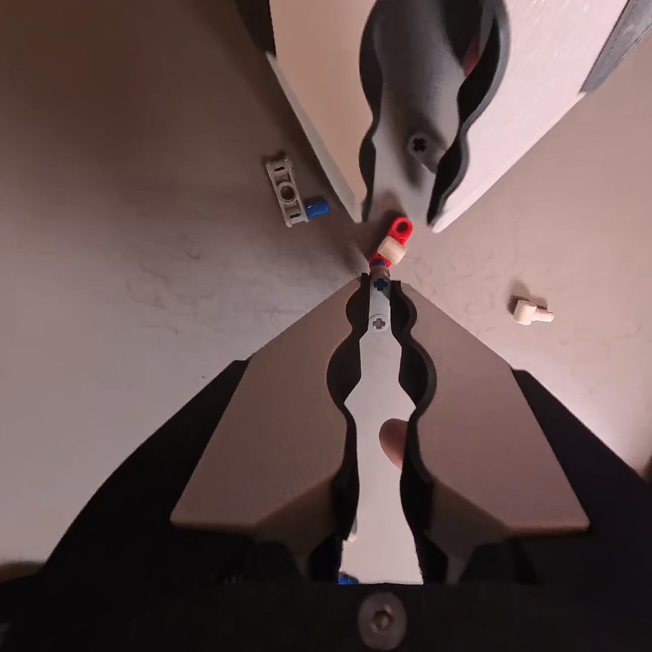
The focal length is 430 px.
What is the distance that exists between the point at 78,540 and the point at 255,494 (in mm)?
25

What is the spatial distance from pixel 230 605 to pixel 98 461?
0.18 meters

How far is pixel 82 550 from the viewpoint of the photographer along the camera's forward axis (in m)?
0.07

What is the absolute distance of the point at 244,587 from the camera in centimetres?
5.5

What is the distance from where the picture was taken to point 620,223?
15.0cm

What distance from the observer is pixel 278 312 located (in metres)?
0.18

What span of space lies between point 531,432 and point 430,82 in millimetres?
120

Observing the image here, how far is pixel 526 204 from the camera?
0.15 m

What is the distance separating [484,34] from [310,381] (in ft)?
0.35

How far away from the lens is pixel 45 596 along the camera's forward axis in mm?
62

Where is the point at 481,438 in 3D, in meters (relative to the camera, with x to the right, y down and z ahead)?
(0.029, 0.020, 0.075)

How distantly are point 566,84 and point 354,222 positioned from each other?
85 millimetres

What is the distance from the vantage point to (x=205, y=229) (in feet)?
0.54

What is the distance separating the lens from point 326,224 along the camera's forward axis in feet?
0.53

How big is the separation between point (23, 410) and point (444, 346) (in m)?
0.19

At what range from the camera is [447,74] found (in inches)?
5.40

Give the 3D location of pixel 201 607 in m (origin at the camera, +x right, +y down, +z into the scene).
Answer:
(-0.014, 0.033, 0.053)

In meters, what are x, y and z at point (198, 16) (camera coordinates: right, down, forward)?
(-0.038, -0.097, 0.138)
